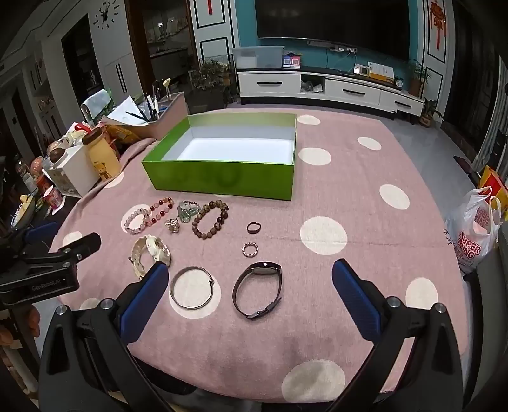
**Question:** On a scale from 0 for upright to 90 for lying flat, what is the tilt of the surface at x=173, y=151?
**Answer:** 3 deg

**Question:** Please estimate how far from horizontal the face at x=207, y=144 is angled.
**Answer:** 1 deg

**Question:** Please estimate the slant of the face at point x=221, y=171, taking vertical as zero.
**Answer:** 1 deg

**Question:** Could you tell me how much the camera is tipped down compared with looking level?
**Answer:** 48 deg

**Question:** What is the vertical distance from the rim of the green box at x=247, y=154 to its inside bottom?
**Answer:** 7.2 cm

